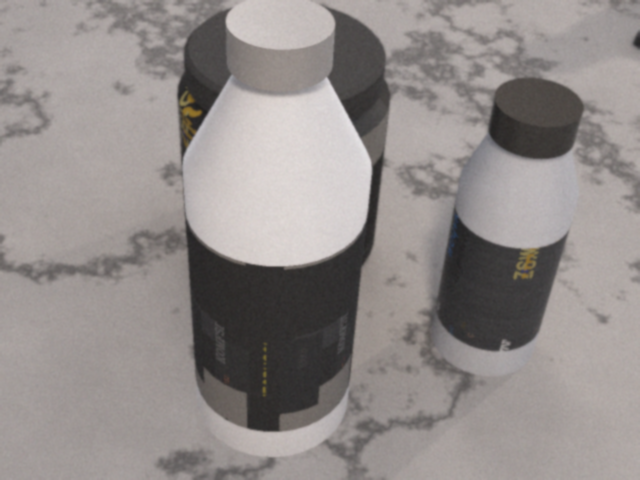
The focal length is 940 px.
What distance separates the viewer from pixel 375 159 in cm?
37.8

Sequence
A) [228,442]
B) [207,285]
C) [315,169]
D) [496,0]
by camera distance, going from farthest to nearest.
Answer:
[496,0] > [228,442] > [207,285] > [315,169]

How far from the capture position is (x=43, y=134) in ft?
1.596

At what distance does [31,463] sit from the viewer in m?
0.339

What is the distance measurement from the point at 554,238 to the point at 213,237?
12.6cm

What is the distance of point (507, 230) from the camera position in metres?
0.328

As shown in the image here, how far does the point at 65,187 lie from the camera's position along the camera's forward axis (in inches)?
17.93

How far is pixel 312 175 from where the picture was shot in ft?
0.883

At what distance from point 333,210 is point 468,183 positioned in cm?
7.8

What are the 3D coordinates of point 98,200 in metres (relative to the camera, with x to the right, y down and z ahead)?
(-0.106, -0.019, 0.449)

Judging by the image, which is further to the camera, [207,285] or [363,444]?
[363,444]

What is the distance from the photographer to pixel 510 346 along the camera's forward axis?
368 mm

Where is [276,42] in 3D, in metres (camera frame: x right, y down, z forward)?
(-0.012, -0.053, 0.251)

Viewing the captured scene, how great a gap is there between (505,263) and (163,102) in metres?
0.246

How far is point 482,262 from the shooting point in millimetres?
342

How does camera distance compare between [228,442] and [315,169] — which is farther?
[228,442]

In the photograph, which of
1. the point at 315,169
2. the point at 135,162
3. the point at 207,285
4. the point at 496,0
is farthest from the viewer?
the point at 496,0

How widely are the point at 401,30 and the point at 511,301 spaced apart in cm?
28.0

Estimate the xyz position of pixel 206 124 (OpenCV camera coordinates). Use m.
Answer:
(-0.034, -0.034, 0.280)

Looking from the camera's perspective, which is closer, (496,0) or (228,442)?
(228,442)

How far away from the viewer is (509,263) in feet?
1.108

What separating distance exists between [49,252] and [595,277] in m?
0.246

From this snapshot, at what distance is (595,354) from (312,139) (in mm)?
186
